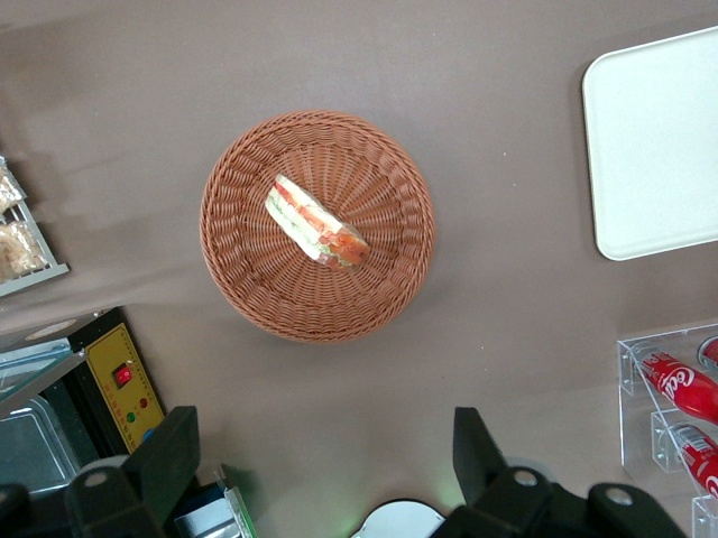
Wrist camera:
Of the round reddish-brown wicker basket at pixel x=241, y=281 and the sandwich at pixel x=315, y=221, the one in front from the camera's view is the sandwich.
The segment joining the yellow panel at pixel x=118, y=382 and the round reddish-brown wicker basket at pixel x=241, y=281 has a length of 21.4 centimetres.
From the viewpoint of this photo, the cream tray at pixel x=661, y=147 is 55.4 centimetres away.
